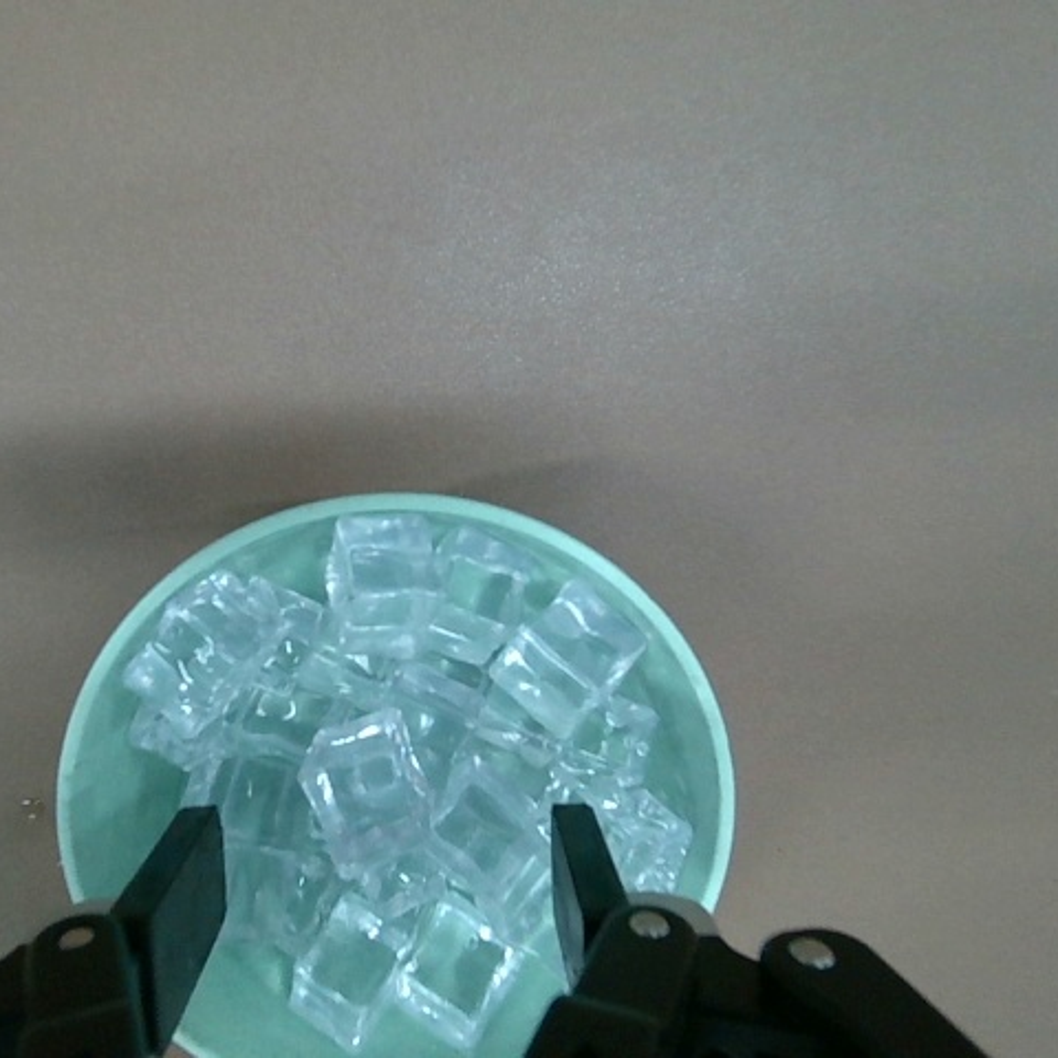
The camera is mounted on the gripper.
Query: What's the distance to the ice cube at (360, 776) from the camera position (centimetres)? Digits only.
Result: 18.5
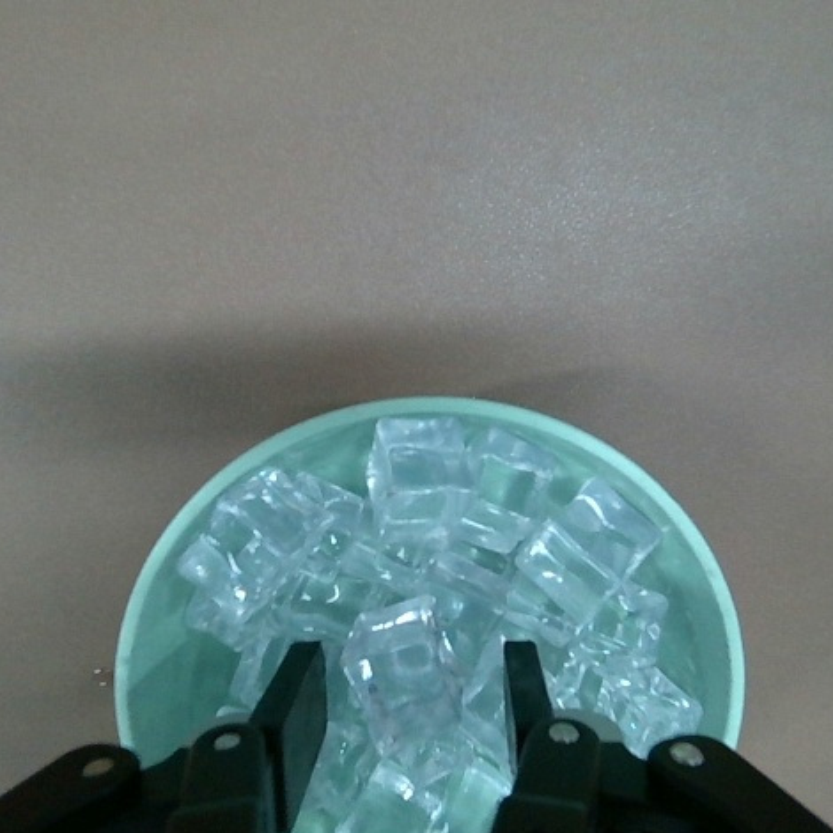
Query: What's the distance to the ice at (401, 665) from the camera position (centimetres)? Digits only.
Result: 15.9
